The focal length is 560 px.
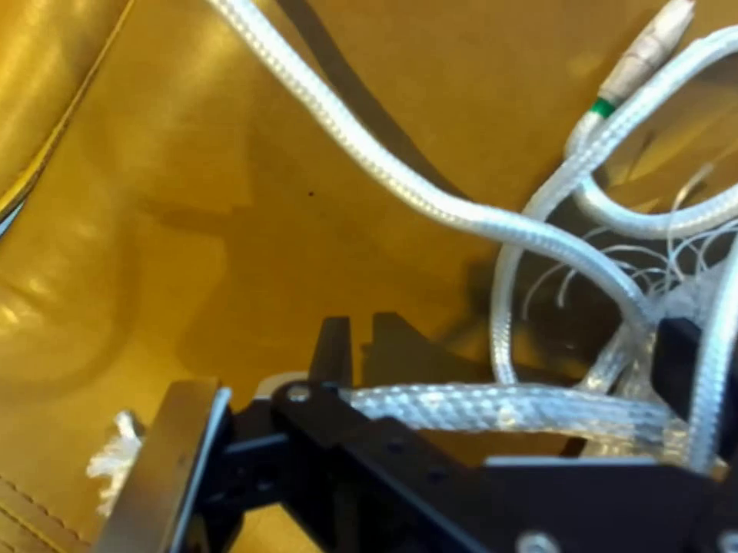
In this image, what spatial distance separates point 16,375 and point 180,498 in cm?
14.1

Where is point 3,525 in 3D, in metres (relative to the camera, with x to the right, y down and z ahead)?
(-0.111, 0.076, 0.180)

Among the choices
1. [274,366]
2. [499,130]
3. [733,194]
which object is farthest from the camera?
[274,366]

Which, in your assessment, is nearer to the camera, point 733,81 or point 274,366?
point 733,81

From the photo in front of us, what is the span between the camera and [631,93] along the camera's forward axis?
148 millimetres

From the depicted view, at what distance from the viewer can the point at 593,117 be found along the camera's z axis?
15.0 centimetres

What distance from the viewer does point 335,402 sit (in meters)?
0.113

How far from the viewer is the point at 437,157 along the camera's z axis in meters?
0.164

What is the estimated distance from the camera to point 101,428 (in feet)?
0.630

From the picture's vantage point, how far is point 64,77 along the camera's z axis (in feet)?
0.637

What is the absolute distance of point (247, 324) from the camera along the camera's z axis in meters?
0.186

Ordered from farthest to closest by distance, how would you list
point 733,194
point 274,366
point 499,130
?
1. point 274,366
2. point 499,130
3. point 733,194

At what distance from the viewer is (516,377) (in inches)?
6.57

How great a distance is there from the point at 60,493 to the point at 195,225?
9.5 cm

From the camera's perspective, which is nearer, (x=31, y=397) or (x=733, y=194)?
(x=733, y=194)

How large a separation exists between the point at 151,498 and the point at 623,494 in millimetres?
72

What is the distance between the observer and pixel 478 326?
16.8 cm

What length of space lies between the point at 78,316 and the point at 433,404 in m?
0.129

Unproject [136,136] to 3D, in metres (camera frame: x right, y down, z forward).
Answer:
(-0.075, -0.046, 0.189)

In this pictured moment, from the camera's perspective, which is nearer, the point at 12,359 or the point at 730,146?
the point at 730,146

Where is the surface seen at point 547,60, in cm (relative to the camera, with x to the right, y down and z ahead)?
(5.0, -6.0, 15.3)

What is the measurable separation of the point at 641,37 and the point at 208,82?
0.417ft

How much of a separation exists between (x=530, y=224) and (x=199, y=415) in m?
0.089
